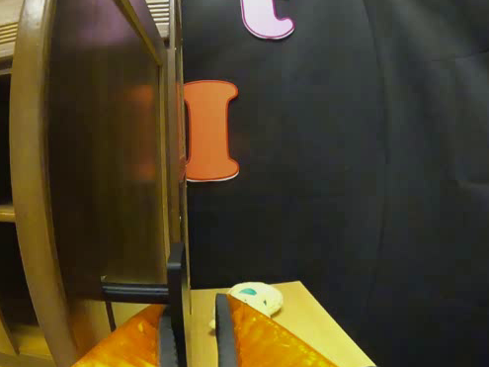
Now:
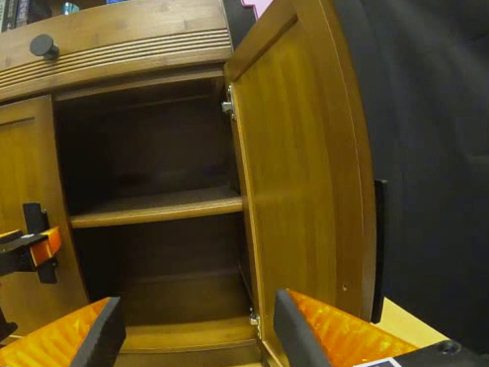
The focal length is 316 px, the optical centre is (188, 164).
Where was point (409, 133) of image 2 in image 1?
[398, 148]
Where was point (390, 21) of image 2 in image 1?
[394, 24]
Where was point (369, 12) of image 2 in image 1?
[372, 13]
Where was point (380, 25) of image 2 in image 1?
[382, 27]
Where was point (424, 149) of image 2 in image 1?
[412, 168]
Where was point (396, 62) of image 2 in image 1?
[394, 69]
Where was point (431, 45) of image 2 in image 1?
[435, 53]
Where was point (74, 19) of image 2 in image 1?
out of view
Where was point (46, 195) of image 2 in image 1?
out of view
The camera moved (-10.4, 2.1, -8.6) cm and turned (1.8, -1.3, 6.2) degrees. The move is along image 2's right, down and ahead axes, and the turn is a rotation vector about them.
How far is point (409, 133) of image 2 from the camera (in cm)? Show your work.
In image 1: (398, 148)
Lens distortion: too large to triangulate
Estimated depth ~ 93.5 cm
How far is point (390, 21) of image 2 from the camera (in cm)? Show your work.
In image 1: (394, 24)
Lens distortion: too large to triangulate
Estimated depth ~ 92.8 cm
